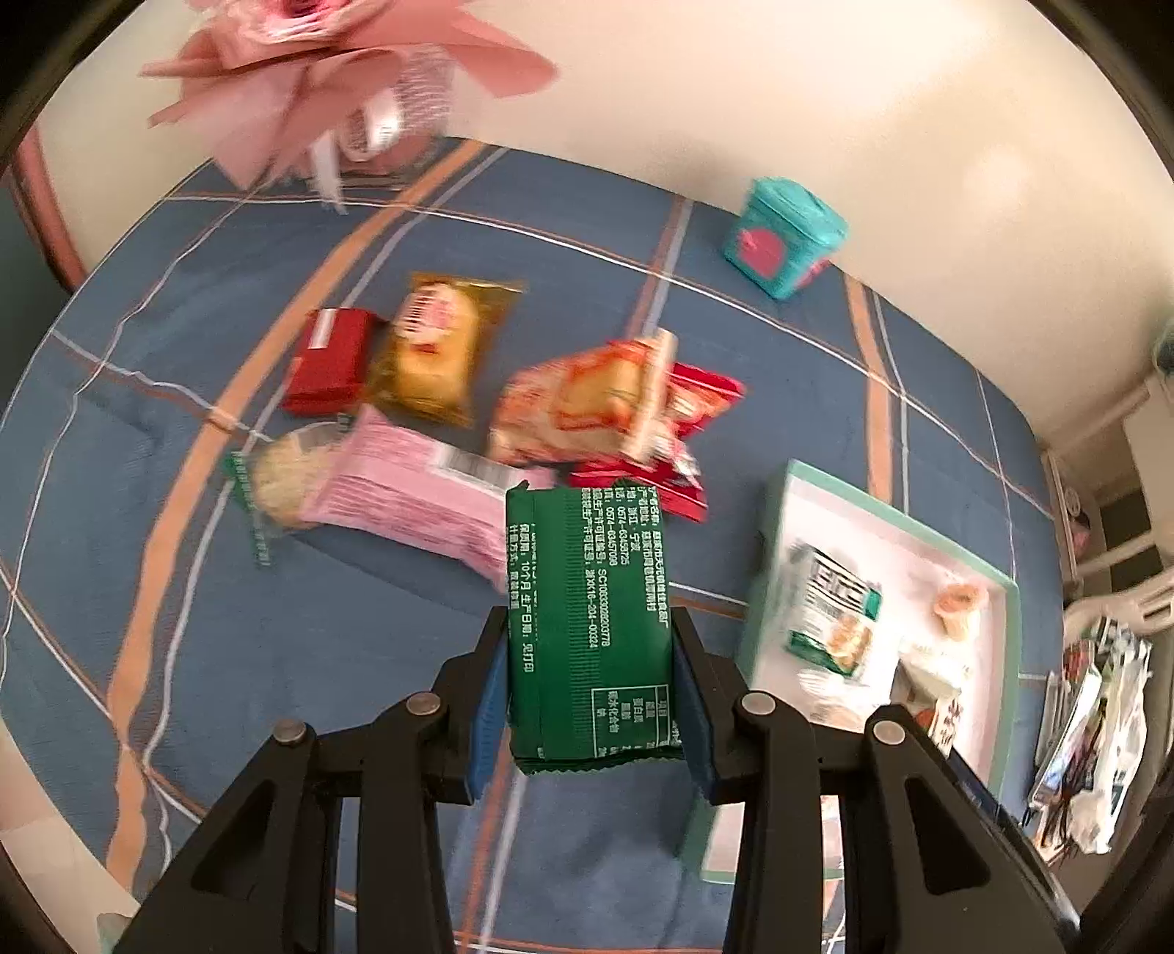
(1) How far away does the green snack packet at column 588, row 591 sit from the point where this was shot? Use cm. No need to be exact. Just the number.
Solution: 10
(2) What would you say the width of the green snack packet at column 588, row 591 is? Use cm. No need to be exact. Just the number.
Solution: 4
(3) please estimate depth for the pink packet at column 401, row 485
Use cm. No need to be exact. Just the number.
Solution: 18
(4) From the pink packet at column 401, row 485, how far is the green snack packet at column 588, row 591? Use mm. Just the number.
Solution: 108
